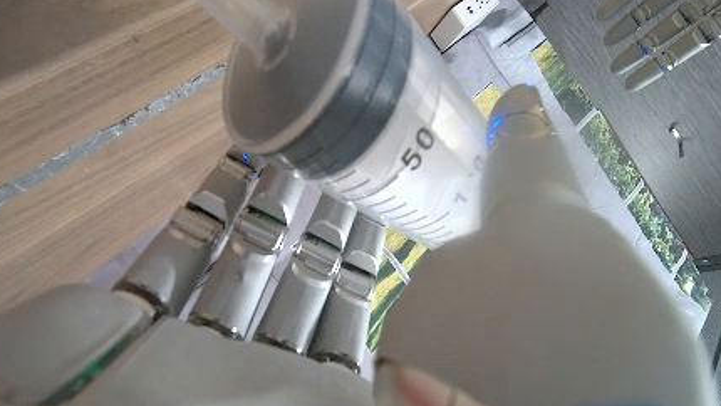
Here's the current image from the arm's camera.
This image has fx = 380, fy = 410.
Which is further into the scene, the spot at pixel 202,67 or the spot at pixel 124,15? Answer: The spot at pixel 202,67.
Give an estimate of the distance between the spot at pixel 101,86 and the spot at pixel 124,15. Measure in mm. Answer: About 45 millimeters.
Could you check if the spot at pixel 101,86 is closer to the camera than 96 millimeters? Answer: Nope.
